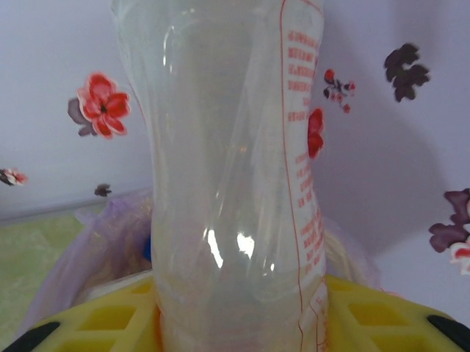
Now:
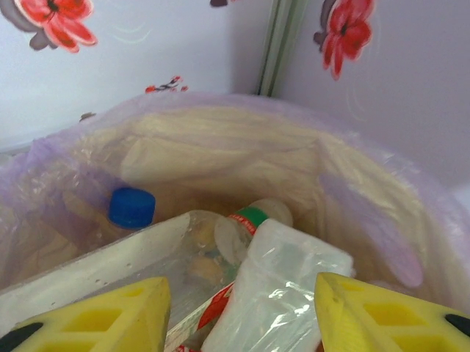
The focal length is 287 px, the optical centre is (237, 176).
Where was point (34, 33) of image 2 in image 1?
[84, 125]
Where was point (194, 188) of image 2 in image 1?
hidden
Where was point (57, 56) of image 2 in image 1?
[95, 141]
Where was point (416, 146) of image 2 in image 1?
[357, 219]
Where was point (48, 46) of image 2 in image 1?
[90, 134]
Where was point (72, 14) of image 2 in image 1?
[115, 114]
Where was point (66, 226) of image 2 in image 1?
[122, 256]
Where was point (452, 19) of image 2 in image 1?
[366, 140]
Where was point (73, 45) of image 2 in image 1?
[109, 133]
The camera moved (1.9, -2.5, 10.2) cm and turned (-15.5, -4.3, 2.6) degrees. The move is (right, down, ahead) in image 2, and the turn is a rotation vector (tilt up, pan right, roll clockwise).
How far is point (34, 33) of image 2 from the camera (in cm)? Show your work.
Same point in image 1: (84, 125)
Lens distortion: small
Without the rotation = (84, 125) rotated by (15.5, 4.3, -2.6) degrees = (95, 50)
Shift in x = 95 - 34 = 61 px
Pixels from centre = 95 - 237 = -142 px
Depth = (focal length * move right - pixels from centre * move ahead) / shift = (287 * 1.9 - (-142) * 10.2) / 61 = (545.3 - (-1448.4)) / 61 = 1993.7 / 61 = 32.7 cm
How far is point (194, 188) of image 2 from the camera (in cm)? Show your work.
Same point in image 1: hidden, so can't triangulate
Estimated depth ≈ 23.7 cm
